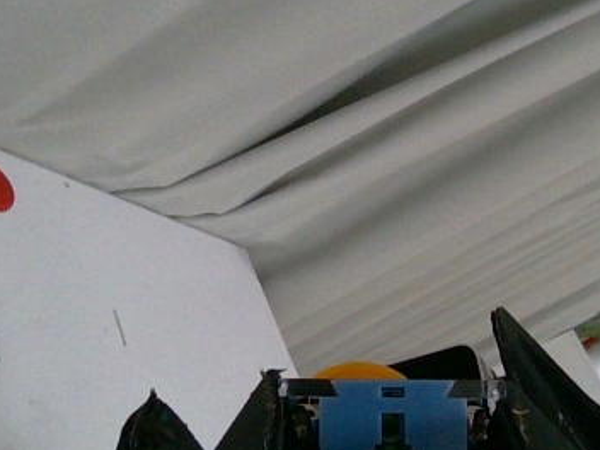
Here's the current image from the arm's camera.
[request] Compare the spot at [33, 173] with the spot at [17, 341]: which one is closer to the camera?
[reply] The spot at [17, 341]
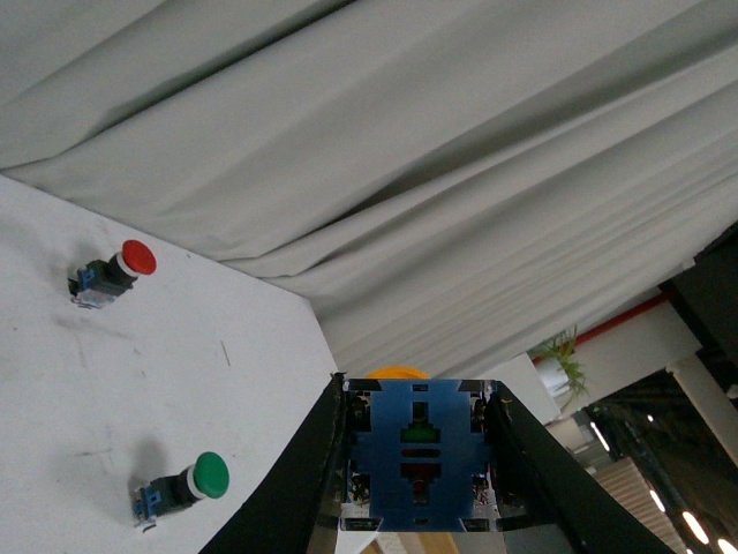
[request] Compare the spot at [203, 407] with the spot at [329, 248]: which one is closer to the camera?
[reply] The spot at [203, 407]
